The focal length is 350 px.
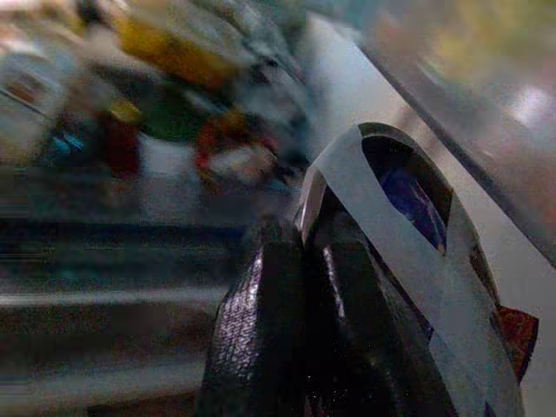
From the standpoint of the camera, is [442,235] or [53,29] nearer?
[442,235]

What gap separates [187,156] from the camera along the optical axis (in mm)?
494

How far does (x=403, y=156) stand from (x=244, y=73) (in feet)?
1.30

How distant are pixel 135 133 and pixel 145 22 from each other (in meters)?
0.14

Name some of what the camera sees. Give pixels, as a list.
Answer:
- white pack [408, 234]

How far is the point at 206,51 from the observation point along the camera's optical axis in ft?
1.47

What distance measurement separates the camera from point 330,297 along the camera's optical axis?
6.3cm

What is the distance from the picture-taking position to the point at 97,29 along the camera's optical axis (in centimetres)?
42.6

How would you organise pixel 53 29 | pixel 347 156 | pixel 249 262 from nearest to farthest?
1. pixel 249 262
2. pixel 347 156
3. pixel 53 29

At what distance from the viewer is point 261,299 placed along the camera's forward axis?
5.9 cm

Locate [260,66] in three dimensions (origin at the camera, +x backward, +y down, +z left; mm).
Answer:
(-474, -186, 24)

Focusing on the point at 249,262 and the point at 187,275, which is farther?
the point at 187,275

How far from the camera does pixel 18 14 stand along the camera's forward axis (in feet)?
1.24

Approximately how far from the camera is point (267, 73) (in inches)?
18.65

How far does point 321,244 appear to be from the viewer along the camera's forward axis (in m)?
0.07

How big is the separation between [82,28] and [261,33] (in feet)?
0.73

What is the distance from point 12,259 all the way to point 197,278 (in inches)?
9.52

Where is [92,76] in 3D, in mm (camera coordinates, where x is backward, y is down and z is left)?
(-443, -161, 234)
